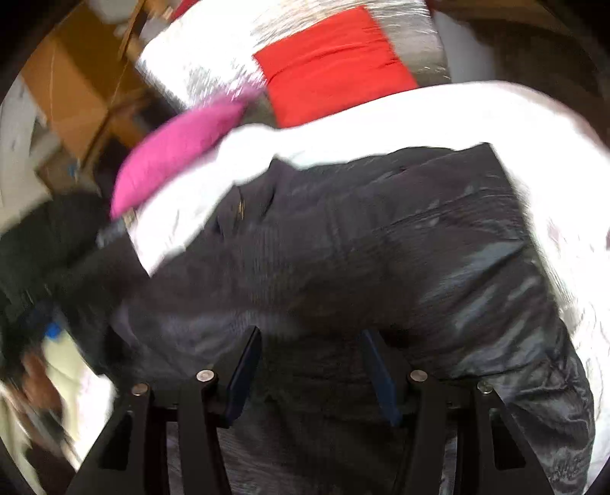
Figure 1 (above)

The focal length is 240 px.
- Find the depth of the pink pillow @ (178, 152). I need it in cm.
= 39.8
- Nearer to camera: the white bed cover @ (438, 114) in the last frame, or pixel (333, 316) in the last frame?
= pixel (333, 316) in the last frame
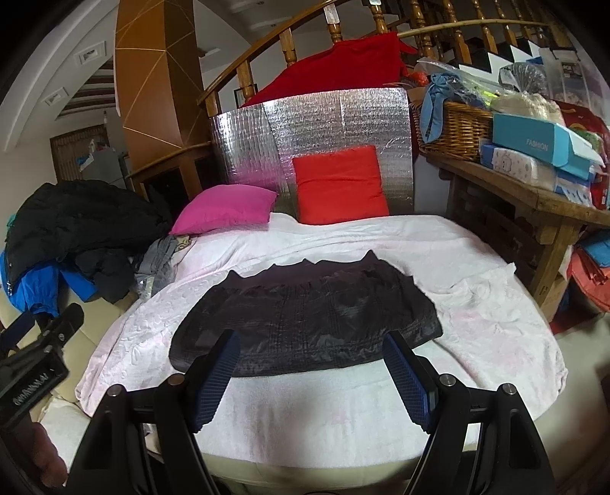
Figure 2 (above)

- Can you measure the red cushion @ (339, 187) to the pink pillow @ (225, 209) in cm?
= 51.6
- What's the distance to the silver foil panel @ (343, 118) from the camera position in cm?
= 97.5
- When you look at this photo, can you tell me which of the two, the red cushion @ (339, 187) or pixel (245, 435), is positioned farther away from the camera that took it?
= red cushion @ (339, 187)
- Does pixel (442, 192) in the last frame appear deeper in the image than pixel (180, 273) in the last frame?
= Yes.
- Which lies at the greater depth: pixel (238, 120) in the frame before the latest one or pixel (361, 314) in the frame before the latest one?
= pixel (238, 120) in the frame before the latest one
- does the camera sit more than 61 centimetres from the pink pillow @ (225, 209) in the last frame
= Yes.
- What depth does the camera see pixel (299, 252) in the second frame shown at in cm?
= 76.4
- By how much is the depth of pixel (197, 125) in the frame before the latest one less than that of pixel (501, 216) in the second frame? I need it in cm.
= 29.9
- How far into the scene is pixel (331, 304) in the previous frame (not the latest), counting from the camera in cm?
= 13.7
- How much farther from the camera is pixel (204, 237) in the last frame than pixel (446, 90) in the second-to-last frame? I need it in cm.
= 53.8
